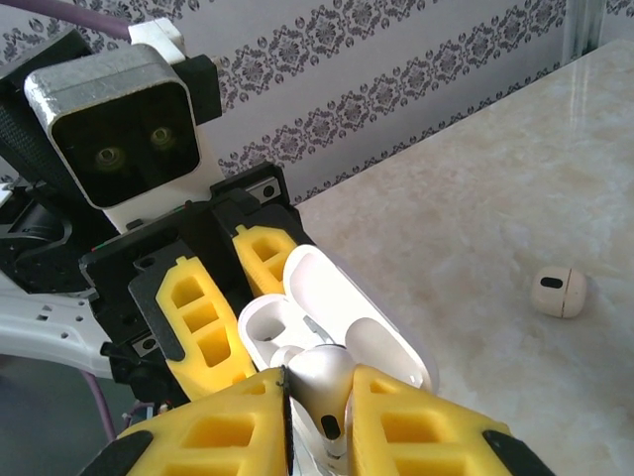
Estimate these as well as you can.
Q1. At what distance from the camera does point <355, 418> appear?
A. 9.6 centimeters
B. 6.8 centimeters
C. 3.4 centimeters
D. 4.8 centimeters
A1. B

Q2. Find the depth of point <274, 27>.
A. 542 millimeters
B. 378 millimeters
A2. A

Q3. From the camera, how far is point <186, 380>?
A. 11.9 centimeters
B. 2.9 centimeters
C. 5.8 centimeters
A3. A

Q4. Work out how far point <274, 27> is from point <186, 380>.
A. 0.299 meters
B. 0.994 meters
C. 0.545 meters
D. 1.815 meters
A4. C

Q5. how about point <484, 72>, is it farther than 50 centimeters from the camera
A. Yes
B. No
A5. A

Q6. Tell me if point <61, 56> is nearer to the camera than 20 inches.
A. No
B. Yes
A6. B

